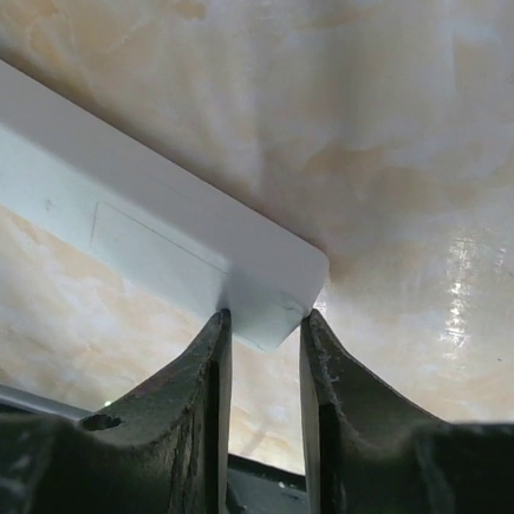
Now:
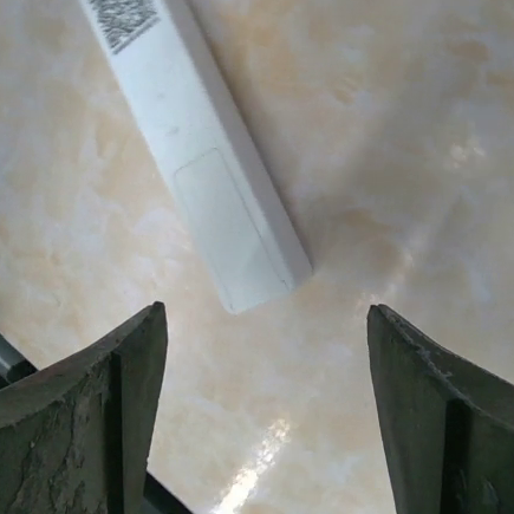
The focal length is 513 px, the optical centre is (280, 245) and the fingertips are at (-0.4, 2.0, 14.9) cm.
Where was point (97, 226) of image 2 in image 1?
[97, 305]
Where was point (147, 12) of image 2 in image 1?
out of view
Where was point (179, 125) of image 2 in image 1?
[47, 196]
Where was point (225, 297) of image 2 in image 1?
[249, 343]
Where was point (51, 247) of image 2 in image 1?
[83, 340]
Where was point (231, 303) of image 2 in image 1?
[258, 345]
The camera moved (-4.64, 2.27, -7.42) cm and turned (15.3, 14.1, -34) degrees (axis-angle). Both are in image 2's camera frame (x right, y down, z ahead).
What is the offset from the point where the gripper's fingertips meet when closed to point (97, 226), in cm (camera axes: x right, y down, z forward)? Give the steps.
Same point in image 1: (97, 305)
Lens distortion: small
Corrected for the turn = (97, 305) rotated by (-15.3, -14.1, 34) degrees = (-114, 283)
Disparity in x = -114 - 97 = -211 px
Pixels from centre = -114 - 280 = -394 px
Depth = (focal length · move right - pixels from centre · move ahead) / disparity = (513 · (-4.64) - (-394) · (-7.42)) / (-211) = (-2380.32 - 2923.48) / (-211) = -5303.8 / (-211) = 25.1 cm
Right of the camera = (x - centre x) · depth / focal length = (97 - 280) · 25.1 / 513 = -9.0 cm
Down from the camera = (y - centre y) · depth / focal length = (226 - 245) · 25.1 / 513 = -0.9 cm
From the fingertips = (right, down, depth) - fingertips = (-9.0, -0.9, 25.1) - (-0.4, 2.0, 14.9) = (-8.6, -2.9, 10.2) cm
Between the fingers? no
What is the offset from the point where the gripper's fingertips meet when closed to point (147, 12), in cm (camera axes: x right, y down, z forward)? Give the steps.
Same point in image 1: out of view, so can't triangulate
Depth ≈ 19.4 cm
Right of the camera = (x - centre x) · depth / focal length = (147 - 280) · 19.4 / 513 = -5.0 cm
Down from the camera = (y - centre y) · depth / focal length = (12 - 245) · 19.4 / 513 = -8.8 cm
From the fingertips = (right, down, depth) - fingertips = (-5.0, -8.8, 19.4) - (-0.4, 2.0, 14.9) = (-4.6, -10.8, 4.5) cm
Between the fingers? no
